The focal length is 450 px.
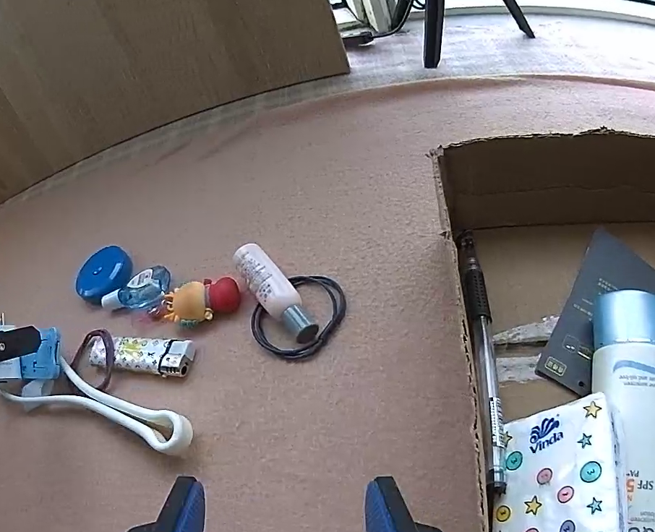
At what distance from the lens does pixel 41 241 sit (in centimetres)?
40.0

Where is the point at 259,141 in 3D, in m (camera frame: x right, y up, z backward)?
(-0.056, 0.110, -0.376)

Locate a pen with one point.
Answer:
[484,369]

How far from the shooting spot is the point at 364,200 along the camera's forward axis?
0.982ft

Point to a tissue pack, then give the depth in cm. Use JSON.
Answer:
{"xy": [557, 500], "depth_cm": 12.4}

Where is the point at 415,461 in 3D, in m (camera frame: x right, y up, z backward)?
(0.042, -0.088, -0.188)

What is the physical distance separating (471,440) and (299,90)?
0.359 meters

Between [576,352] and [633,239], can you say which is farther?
[633,239]

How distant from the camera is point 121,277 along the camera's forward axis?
309 mm

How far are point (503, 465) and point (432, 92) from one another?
12.27 inches

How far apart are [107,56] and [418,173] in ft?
1.131

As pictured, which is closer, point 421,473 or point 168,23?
point 421,473

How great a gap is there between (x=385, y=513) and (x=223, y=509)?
0.457ft

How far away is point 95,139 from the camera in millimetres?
466

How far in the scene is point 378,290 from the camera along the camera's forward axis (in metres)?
0.252

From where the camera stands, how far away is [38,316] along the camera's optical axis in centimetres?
32.8

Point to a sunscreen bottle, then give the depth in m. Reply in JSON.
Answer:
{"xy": [634, 449], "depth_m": 0.134}

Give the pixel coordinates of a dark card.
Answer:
(593,290)

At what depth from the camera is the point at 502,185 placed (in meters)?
0.233

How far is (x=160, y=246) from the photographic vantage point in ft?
1.075

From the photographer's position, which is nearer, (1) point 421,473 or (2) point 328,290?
(1) point 421,473
